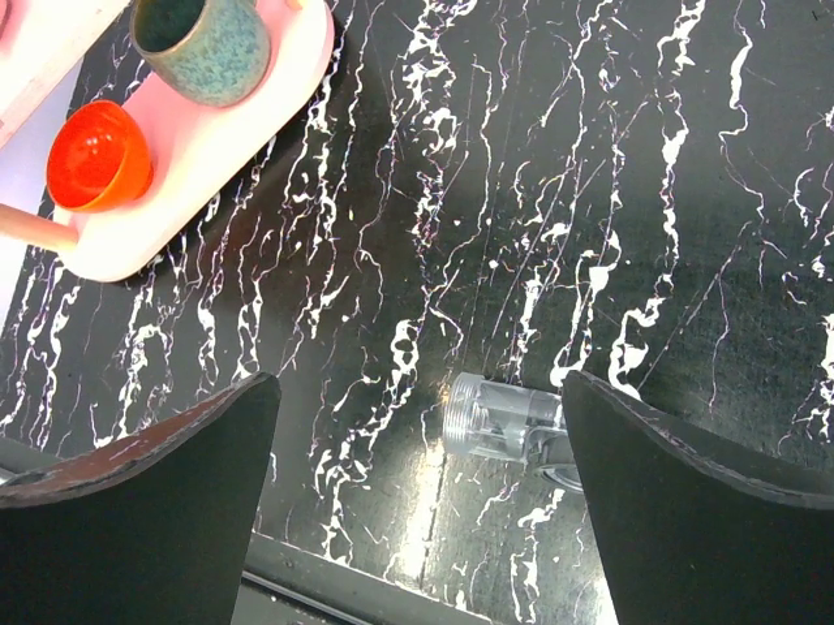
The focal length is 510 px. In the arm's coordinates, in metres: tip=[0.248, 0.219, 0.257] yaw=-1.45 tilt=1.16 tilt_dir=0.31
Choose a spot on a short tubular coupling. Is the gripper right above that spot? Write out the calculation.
Short tubular coupling: pixel (502, 419)
Where the gripper would land: (544, 416)
Error right in the picture ≈ -0.027 m
Error up in the picture ≈ -0.002 m
Picture right, in the arm's axes = (cos(yaw), sin(yaw)) = (cos(-1.45), sin(-1.45)) = (0.121, -0.993)
Picture up, in the arm's axes = (-sin(yaw), cos(yaw)) = (0.993, 0.121)
Move = error right × picture right + error up × picture up = -0.027 × (0.121, -0.993) + (-0.002) × (0.993, 0.121) = (-0.005, 0.027) m
Target = tip + move = (0.248, 0.219) + (-0.005, 0.027) = (0.243, 0.246) m
Length of the move = √((-0.005)² + 0.027²) = 0.027 m
Lined up (within 0.02 m)? 0.027 ≥ 0.02, so no
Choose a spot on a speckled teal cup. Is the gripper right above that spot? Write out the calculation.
Speckled teal cup: pixel (203, 47)
Where the gripper would land: (544, 416)
Error right in the picture ≈ -0.248 m
Error up in the picture ≈ 0.307 m
Picture right, in the arm's axes = (cos(yaw), sin(yaw)) = (cos(-1.45), sin(-1.45)) = (0.121, -0.993)
Picture up, in the arm's axes = (-sin(yaw), cos(yaw)) = (0.993, 0.121)
Move = error right × picture right + error up × picture up = -0.248 × (0.121, -0.993) + 0.307 × (0.993, 0.121) = (0.275, 0.283) m
Target = tip + move = (0.248, 0.219) + (0.275, 0.283) = (0.523, 0.502) m
Length of the move = √(0.275² + 0.283²) = 0.395 m
Lined up (within 0.02 m)? 0.395 ≥ 0.02, so no
